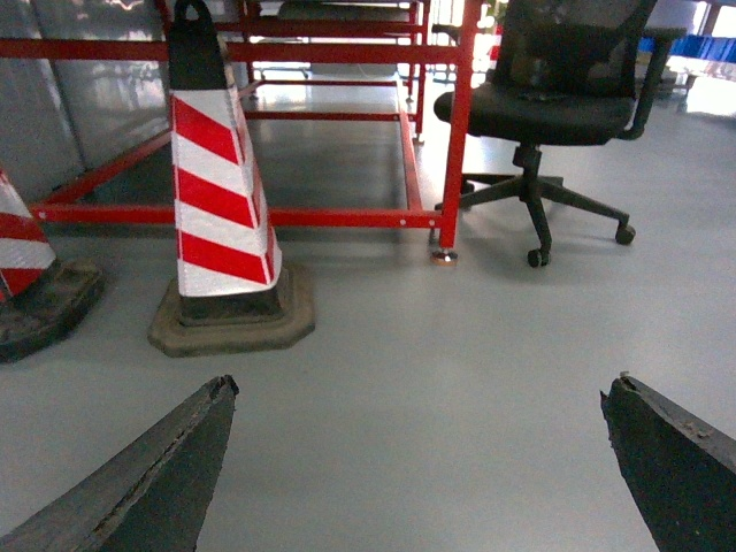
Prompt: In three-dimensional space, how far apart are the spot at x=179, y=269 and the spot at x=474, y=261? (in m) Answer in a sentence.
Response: Between the spot at x=179, y=269 and the spot at x=474, y=261, the distance is 0.810 m.

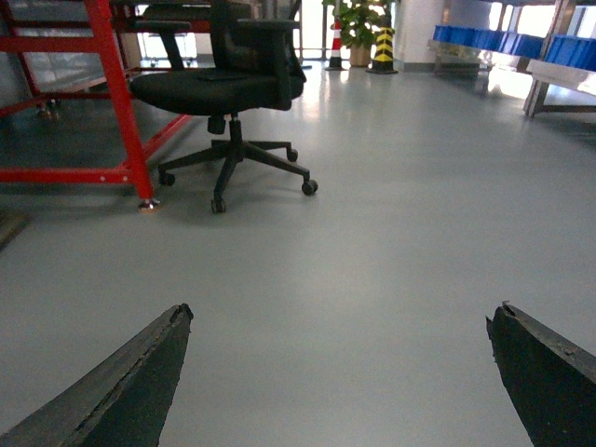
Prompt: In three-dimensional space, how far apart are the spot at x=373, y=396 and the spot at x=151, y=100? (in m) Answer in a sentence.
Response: Between the spot at x=373, y=396 and the spot at x=151, y=100, the distance is 1.143 m.

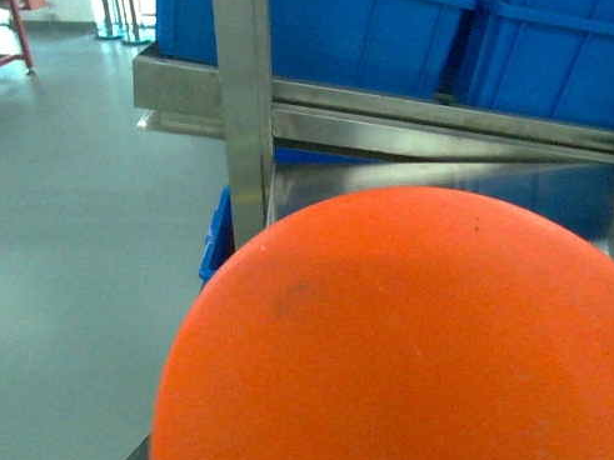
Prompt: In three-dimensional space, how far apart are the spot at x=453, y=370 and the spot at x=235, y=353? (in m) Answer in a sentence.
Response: Between the spot at x=453, y=370 and the spot at x=235, y=353, the distance is 0.030 m.

